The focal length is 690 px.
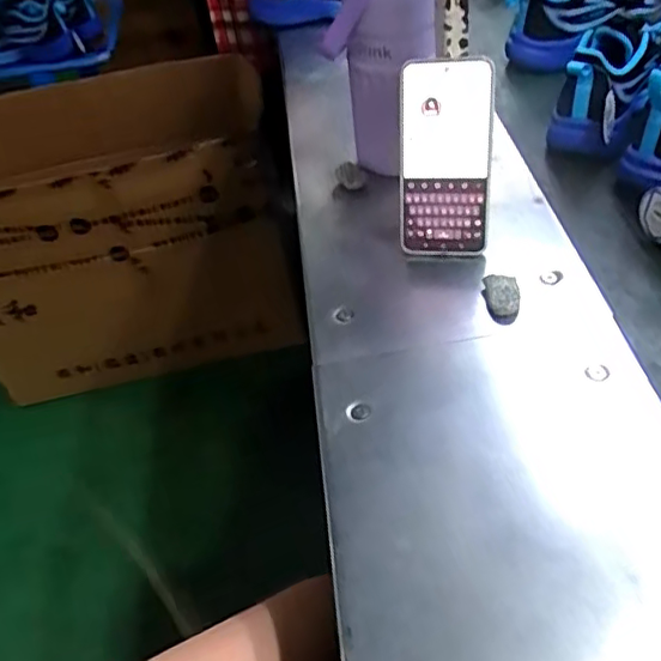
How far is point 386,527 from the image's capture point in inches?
17.21

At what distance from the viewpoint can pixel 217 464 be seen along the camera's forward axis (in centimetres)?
157.4

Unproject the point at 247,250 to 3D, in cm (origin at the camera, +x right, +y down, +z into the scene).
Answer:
(-16.6, -15.9, 137.8)

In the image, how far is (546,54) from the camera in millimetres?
881

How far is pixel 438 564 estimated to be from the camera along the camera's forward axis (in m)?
0.416

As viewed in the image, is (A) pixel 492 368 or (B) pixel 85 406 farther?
(B) pixel 85 406

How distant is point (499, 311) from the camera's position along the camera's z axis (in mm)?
552

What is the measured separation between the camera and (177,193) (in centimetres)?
121.2

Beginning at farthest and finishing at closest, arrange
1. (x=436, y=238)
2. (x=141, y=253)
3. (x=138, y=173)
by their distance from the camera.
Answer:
(x=141, y=253), (x=138, y=173), (x=436, y=238)

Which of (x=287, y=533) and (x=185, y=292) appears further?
(x=287, y=533)

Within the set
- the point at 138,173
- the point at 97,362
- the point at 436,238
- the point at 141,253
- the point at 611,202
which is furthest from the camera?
the point at 97,362

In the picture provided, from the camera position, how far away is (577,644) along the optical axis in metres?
0.372

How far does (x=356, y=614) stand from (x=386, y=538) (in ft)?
0.172

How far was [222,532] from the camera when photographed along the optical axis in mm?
1602

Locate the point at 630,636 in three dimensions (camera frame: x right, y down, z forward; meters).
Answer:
(0.162, 0.165, 0.372)

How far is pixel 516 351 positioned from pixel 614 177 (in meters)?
0.299

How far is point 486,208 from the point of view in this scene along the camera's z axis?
0.598 meters

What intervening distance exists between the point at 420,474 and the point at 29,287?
3.651 feet

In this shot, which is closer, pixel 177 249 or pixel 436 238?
pixel 436 238

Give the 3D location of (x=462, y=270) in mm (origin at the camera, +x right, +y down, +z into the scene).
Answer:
(116, -53, 605)

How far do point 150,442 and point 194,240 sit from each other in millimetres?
520

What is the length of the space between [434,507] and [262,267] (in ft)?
3.396

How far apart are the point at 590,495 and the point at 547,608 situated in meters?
0.083
